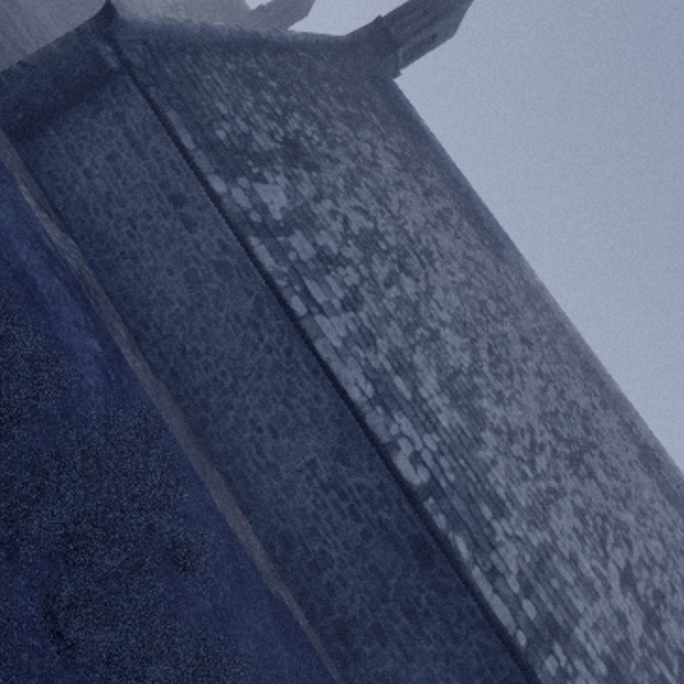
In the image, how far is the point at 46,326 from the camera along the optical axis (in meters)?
9.19

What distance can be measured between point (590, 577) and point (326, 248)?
907cm

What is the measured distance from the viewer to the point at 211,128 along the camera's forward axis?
1285 cm

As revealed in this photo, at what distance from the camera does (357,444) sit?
12.0 metres

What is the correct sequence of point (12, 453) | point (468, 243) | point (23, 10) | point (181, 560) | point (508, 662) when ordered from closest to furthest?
point (12, 453), point (181, 560), point (508, 662), point (468, 243), point (23, 10)

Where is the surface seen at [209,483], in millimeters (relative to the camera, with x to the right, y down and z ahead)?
(-2314, 2415, 11438)

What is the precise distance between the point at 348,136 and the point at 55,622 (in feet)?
42.1

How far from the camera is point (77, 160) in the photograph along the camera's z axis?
41.1ft

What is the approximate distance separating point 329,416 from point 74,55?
29.9ft

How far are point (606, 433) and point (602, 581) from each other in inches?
170

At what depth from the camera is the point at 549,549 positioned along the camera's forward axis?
1310cm

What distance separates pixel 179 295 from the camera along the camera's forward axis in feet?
40.3

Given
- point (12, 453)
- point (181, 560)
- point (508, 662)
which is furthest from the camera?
point (508, 662)

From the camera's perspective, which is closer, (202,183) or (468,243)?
(202,183)

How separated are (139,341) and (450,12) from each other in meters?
13.9

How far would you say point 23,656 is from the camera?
5599 millimetres

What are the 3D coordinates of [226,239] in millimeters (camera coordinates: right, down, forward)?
(-2321, -2161, 12249)

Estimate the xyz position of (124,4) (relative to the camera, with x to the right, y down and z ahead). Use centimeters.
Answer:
(-1108, -1734, 2927)

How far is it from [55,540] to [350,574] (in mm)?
6935

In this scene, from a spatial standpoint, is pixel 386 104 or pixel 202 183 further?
pixel 386 104

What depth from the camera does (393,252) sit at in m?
14.5

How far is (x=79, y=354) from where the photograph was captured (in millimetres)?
9667

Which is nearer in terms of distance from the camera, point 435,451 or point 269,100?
point 435,451
